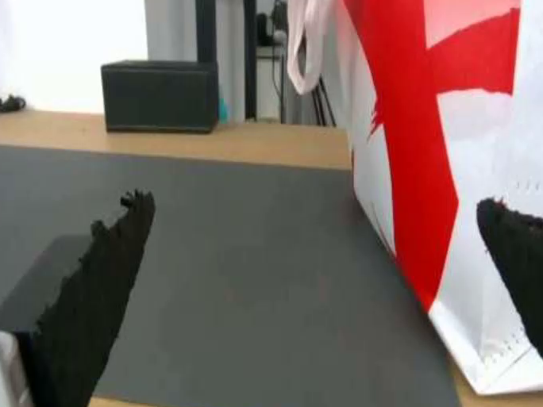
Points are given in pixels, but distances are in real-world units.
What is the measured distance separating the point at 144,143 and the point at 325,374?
21.20 inches

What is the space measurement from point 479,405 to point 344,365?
0.077 m

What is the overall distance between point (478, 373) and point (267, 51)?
6.160 ft

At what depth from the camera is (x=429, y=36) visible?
0.688 ft

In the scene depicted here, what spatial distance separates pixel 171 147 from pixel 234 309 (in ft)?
1.377

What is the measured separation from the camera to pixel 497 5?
18.7 centimetres

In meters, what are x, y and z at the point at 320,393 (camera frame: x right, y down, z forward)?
(0.028, 0.082, 0.220)

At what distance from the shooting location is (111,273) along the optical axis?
0.102 m

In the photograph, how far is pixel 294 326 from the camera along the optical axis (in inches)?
10.63

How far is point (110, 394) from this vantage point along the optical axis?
0.224 meters

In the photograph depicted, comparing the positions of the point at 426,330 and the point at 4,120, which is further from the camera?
the point at 4,120

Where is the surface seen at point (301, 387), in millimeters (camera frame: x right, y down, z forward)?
(17, 81, 224)

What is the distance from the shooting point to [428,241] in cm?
23.5

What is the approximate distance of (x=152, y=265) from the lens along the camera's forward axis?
1.117 ft

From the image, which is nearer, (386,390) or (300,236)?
(386,390)

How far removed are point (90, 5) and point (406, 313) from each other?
86.0 cm

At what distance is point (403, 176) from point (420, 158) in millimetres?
17

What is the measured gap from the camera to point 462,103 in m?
0.205

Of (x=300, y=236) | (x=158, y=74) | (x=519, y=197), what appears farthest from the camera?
(x=158, y=74)

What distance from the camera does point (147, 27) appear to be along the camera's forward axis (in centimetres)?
86.3

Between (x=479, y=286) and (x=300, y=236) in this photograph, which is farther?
(x=300, y=236)

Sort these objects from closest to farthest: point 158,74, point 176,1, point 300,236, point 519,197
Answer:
point 519,197
point 300,236
point 158,74
point 176,1

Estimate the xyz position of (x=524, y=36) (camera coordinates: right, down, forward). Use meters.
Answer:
(0.124, -0.062, 0.185)
